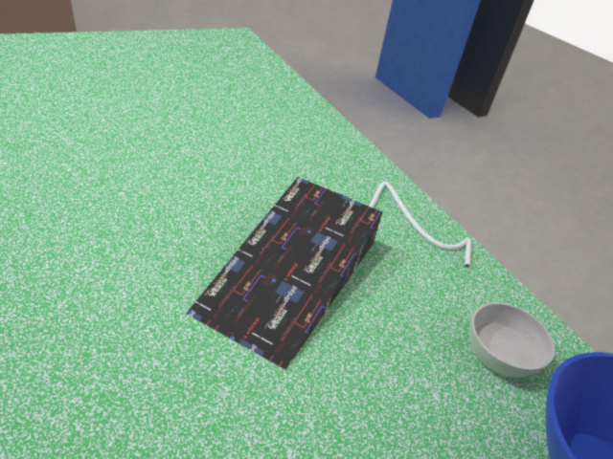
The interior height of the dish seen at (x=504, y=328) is 2.1cm.
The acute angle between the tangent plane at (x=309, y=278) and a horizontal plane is 13°.
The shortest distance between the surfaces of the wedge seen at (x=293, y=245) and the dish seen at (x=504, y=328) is 11.7cm.
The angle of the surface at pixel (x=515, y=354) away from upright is 90°.
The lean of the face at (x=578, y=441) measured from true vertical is 90°.
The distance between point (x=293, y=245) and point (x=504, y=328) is 21.3cm.
